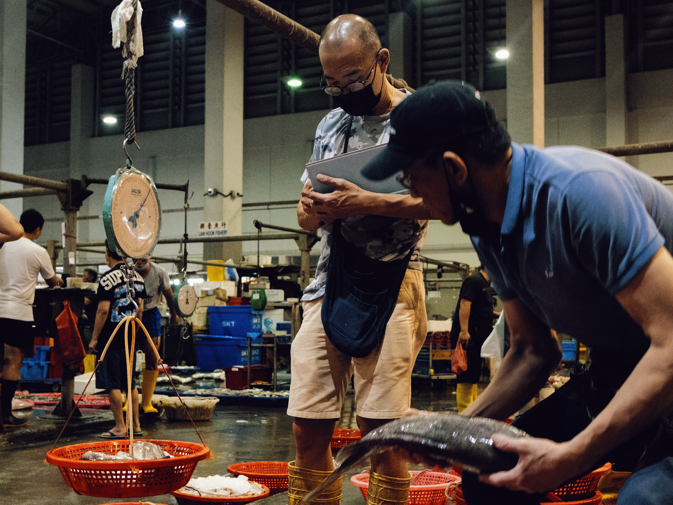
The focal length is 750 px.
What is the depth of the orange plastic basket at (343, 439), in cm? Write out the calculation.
Edges: (330, 446), (359, 430)
True size ≈ 20.7 cm
Apparent size = √((359 - 330)² + (446 - 430)²) = 33 px
Distance = focal length × true size / apparent size = 750 × 20.7 / 33 = 470.5 cm
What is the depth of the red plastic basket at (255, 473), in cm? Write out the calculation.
Edges: (227, 471), (288, 472)
True size ≈ 34.0 cm
Apparent size = √((288 - 227)² + (472 - 471)²) = 61 px
Distance = focal length × true size / apparent size = 750 × 34.0 / 61 = 418.0 cm
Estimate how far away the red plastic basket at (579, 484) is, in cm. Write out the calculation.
Edges: (549, 499), (611, 466)
True size ≈ 28.5 cm
Apparent size = √((611 - 549)² + (499 - 466)²) = 70 px
Distance = focal length × true size / apparent size = 750 × 28.5 / 70 = 305.4 cm
